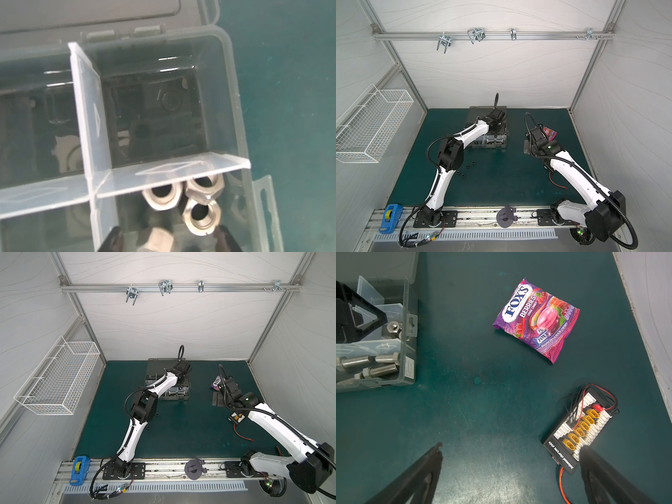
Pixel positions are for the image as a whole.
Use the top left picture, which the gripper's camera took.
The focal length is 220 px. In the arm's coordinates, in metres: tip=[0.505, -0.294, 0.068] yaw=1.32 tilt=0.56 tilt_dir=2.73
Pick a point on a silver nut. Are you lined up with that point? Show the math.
Silver nut: pixel (158, 248)
Spot straight below the gripper: (159, 213)
Error right in the image ~ 0.000 m
Error up in the image ~ -0.020 m
Image right, in the arm's axes = (cos(yaw), sin(yaw)) = (cos(1.32), sin(1.32)) = (0.248, 0.969)
Image up, in the arm's axes = (-sin(yaw), cos(yaw)) = (-0.969, 0.248)
Move = error right * image right + error up * image up = 0.000 * (0.248, 0.969) + (-0.020) * (-0.969, 0.248) = (0.019, -0.005) m
Target = tip + move = (0.505, -0.294) + (0.019, -0.005) = (0.524, -0.299) m
Distance to move = sqrt(0.019**2 + (-0.005)**2) = 0.01965 m
Lined up (within 0.02 m)? 0.01965 < 0.02, so yes
